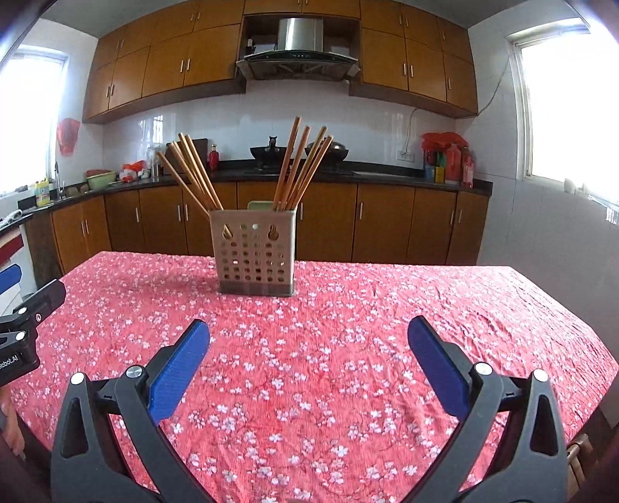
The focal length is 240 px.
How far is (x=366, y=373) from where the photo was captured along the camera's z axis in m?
0.235

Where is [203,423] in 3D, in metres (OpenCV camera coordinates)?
(-0.097, 0.157, 0.160)

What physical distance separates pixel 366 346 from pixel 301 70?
74.20 inches

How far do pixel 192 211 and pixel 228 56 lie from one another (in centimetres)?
117.2

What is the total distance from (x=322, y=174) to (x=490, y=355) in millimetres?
1335

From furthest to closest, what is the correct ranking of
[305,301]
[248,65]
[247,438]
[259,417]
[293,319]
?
[248,65]
[305,301]
[293,319]
[259,417]
[247,438]

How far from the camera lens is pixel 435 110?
1.684m

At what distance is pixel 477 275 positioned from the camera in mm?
482

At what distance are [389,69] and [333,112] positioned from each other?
24.37 inches

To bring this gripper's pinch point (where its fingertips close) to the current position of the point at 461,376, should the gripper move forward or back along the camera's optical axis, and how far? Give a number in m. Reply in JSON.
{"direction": "back", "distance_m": 0.069}

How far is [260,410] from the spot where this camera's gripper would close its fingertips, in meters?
0.135

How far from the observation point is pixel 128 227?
1411mm

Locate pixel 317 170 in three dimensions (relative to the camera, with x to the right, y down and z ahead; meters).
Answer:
(0.057, -0.533, 1.511)

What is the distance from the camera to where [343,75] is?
151.2cm

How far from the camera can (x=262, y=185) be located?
139.8cm

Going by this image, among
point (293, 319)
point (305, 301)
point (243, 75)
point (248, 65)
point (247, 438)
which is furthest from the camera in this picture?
point (243, 75)

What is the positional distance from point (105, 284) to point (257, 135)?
69.46 inches

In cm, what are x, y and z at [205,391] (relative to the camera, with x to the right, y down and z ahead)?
(-10.6, 14.2, 19.7)

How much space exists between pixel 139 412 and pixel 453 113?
8.154 ft

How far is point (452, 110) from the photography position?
61.48 inches

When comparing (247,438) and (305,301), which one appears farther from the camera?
(305,301)

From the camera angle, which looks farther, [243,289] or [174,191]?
[174,191]

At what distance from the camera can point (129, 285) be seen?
36.7cm

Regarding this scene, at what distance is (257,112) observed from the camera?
1717 millimetres

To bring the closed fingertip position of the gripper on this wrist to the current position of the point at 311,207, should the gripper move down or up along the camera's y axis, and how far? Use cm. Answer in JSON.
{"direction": "up", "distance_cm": 30.7}

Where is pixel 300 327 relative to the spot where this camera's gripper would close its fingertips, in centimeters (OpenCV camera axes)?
(-1.3, 6.6, 18.3)
